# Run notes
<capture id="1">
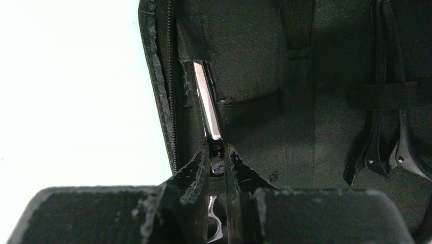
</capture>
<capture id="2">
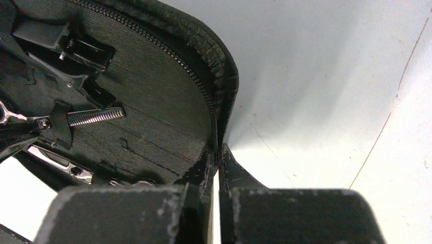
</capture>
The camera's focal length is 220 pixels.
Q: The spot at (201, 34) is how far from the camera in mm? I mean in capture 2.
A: 126
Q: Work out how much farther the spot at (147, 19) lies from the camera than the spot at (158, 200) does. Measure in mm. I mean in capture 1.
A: 87
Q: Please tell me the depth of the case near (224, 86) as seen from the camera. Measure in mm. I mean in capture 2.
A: 131
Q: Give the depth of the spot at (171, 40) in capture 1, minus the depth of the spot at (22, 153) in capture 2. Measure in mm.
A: -77
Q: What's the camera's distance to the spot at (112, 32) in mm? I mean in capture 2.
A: 135
